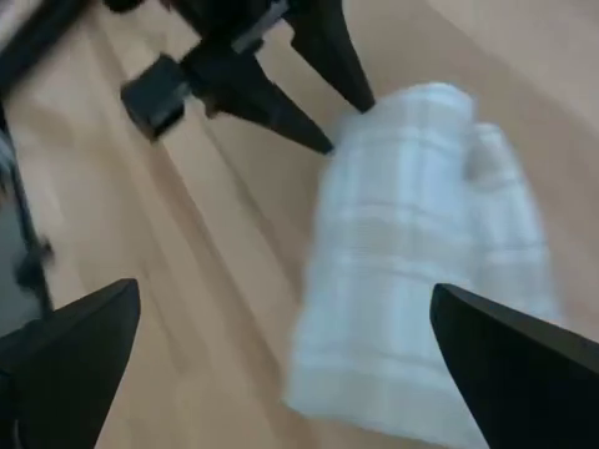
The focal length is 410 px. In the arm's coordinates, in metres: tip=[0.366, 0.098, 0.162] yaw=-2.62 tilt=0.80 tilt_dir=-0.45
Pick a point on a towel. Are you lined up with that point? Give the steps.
Towel: at (413, 250)
Where the gripper would land, going straight down: (381, 316)
Error right in the picture ≈ 0.017 m
Error up in the picture ≈ 0.033 m
Picture right, in the arm's axes = (cos(yaw), sin(yaw)) = (cos(-2.62), sin(-2.62)) = (-0.867, -0.498)
Picture up, in the arm's axes = (-sin(yaw), cos(yaw)) = (0.498, -0.867)
Move = error right × picture right + error up × picture up = 0.017 × (-0.867, -0.498) + 0.033 × (0.498, -0.867) = (0.002, -0.037) m
Goal = tip + move = (0.366, 0.098) + (0.002, -0.037) = (0.368, 0.061) m
Distance to move = √(0.002² + (-0.037)²) = 0.037 m
Lined up (within 0.02 m)? 0.037 ≥ 0.02, so no
